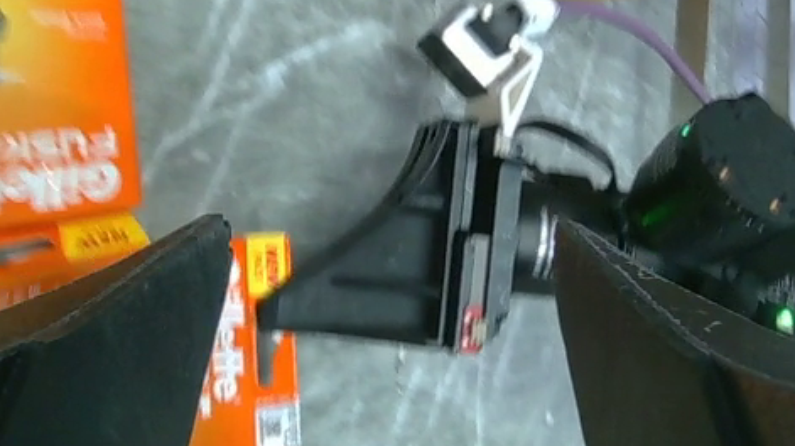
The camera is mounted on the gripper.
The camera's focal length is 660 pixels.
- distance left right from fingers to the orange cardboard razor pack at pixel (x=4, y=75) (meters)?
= left by 0.130
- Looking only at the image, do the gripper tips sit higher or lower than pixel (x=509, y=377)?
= higher
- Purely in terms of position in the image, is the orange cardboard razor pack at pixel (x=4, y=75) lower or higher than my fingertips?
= higher
